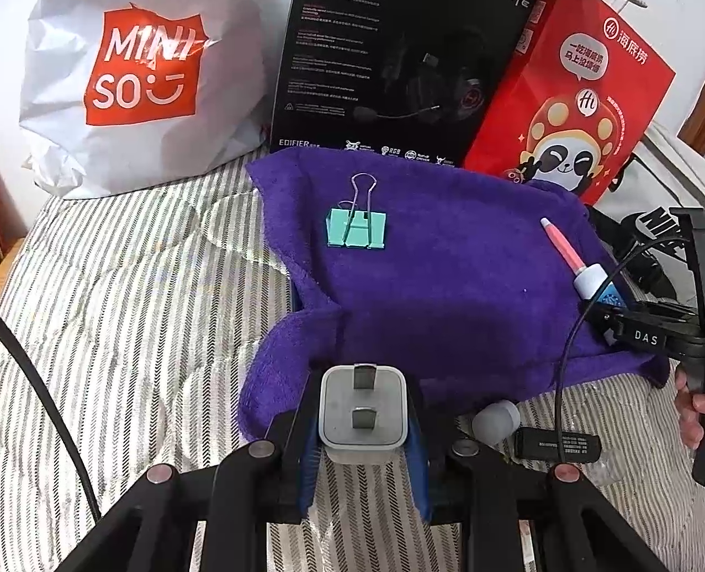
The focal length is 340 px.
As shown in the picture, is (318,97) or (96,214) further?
(318,97)

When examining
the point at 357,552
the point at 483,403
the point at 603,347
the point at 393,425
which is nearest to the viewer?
the point at 393,425

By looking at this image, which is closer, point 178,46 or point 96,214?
point 178,46

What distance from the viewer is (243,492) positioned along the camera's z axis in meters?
0.062

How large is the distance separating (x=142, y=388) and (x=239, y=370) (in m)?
0.060

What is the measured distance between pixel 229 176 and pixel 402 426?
26.5 cm

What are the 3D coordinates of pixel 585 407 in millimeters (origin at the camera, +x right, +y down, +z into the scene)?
(182, 94, 207)

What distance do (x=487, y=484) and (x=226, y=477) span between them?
60 millimetres

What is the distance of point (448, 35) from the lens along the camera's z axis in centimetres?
23.0

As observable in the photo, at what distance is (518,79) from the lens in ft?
0.832

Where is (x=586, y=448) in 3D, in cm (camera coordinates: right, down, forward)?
(16.2, 11.2, 17.4)

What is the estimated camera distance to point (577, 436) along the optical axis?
0.586ft

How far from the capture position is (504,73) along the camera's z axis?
0.260 metres

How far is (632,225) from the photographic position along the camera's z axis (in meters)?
0.361

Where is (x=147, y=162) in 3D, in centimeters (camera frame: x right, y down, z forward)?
(-16.3, -9.9, 22.1)

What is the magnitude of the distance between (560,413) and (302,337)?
0.187 m

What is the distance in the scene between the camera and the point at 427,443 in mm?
79

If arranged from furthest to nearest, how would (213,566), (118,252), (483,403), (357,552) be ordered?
(118,252)
(483,403)
(357,552)
(213,566)

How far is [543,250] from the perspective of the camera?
31.0 centimetres

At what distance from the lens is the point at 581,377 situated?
0.659 feet

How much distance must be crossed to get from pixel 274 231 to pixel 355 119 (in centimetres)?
16.4

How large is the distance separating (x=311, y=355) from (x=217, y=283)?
0.320 ft

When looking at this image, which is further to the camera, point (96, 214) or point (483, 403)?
point (96, 214)
